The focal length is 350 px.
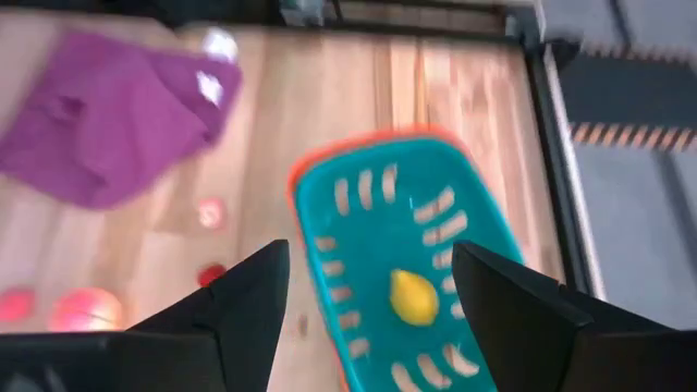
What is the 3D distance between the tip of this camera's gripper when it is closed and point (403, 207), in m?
0.29

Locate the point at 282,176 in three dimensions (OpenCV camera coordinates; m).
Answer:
(-0.073, -0.020, 0.401)

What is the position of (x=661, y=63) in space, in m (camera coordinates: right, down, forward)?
(1.478, -0.614, 1.644)

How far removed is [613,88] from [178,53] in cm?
182.4

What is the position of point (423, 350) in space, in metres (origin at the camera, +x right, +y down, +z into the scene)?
(0.075, 0.153, 0.346)

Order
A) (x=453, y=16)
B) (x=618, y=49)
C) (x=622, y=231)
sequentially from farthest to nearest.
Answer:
1. (x=618, y=49)
2. (x=622, y=231)
3. (x=453, y=16)

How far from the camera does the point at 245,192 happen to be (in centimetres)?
39.1

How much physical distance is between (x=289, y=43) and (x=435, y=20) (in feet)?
0.66

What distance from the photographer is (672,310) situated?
1265mm

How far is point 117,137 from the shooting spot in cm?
36.3

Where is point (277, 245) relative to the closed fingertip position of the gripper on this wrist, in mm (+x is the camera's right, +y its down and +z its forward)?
(-31, -4, -7)

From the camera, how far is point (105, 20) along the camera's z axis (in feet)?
1.49

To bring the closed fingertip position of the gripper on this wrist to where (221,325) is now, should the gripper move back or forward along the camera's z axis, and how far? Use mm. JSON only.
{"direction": "back", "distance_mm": 48}

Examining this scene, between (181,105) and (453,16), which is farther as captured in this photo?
(453,16)

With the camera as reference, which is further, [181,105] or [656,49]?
[656,49]

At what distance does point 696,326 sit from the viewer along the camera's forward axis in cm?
125.2

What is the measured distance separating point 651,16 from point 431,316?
233.3 centimetres

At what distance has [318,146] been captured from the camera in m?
0.42

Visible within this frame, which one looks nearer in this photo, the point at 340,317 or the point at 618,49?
the point at 340,317

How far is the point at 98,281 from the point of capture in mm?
346

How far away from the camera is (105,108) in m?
0.36

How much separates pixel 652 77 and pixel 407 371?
1.98m

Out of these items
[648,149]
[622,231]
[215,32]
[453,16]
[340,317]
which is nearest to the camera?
[340,317]

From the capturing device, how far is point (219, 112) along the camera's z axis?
412mm

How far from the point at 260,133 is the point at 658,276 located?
5.222ft

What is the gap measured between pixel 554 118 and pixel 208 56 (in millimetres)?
439

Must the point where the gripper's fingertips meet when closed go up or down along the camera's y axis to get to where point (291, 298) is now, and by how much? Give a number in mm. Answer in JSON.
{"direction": "down", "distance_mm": 87}
